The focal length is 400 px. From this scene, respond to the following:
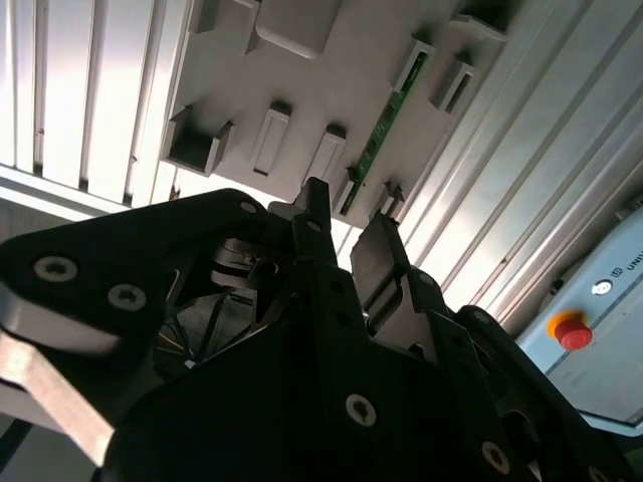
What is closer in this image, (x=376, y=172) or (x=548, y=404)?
(x=548, y=404)

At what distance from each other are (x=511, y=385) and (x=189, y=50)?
29.6cm

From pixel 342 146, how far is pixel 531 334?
26.4cm

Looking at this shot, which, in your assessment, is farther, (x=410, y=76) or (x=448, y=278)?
(x=448, y=278)

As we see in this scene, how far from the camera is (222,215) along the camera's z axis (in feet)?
0.343

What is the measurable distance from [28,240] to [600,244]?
0.400 metres

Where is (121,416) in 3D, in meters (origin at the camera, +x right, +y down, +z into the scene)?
(-0.031, 0.028, 0.062)

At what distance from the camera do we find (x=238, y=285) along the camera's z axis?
0.111 metres

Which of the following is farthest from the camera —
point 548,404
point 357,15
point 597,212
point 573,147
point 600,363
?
point 600,363

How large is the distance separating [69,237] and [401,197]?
0.933 feet

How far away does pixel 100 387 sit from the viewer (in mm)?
64

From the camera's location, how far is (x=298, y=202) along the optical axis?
14.7cm

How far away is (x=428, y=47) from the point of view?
26.4 cm

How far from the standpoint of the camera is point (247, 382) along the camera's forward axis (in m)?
0.069

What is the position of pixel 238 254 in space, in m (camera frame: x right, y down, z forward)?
(-0.022, 0.005, 0.108)

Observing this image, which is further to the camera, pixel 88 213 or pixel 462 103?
pixel 88 213

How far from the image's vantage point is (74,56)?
0.987 ft

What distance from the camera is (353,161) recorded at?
0.333 m

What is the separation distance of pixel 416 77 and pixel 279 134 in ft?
0.360

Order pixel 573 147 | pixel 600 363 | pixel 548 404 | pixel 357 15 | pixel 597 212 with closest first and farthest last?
pixel 548 404 < pixel 357 15 < pixel 573 147 < pixel 597 212 < pixel 600 363

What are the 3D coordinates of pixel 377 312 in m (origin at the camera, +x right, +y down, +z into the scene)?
(0.019, 0.024, 0.130)

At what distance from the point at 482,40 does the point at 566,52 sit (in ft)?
0.211

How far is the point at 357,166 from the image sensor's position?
1.089 feet
